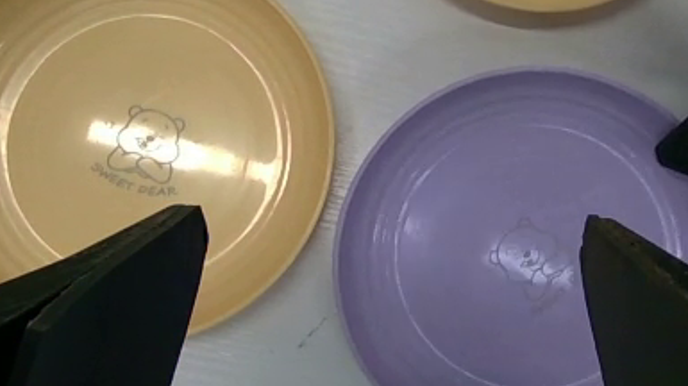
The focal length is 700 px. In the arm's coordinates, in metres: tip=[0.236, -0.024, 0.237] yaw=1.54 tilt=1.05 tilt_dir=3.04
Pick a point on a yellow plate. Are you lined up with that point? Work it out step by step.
Yellow plate: at (133, 81)
Going straight down, the gripper lands at: (349, 248)
Offset right in the image: about -0.115 m
Offset up in the image: about 0.086 m
Image right, in the arm's axes = (cos(yaw), sin(yaw)) = (cos(1.54), sin(1.54)) = (0.031, 1.000)
Image up, in the arm's axes = (-sin(yaw), cos(yaw)) = (-1.000, 0.031)
Move = offset right * image right + offset up * image up = -0.115 * (0.031, 1.000) + 0.086 * (-1.000, 0.031) = (-0.090, -0.112) m
New position = tip + move = (0.236, -0.024) + (-0.090, -0.112) = (0.146, -0.136) m
Length of the move = sqrt((-0.090)^2 + (-0.112)^2) = 0.144 m
Lined up (within 0.02 m)? 0.144 >= 0.02, so no
